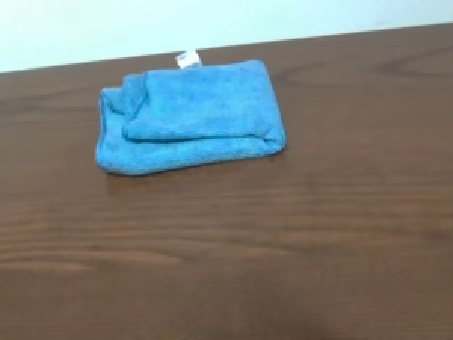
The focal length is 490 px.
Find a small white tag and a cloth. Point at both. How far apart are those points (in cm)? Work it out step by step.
Small white tag: at (189, 61), depth ≈ 49.3 cm
Cloth: at (195, 115), depth ≈ 42.2 cm
Difference across the image ≈ 6.7 cm
Depth difference = 49.3 - 42.2 = 7.1 cm
Total distance = √(difference across the image² + depth difference²) = √(6.7² + 7.1²) = 9.8 cm
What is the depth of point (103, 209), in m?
0.38
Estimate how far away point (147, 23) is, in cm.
60.6
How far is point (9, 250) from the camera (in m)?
0.36
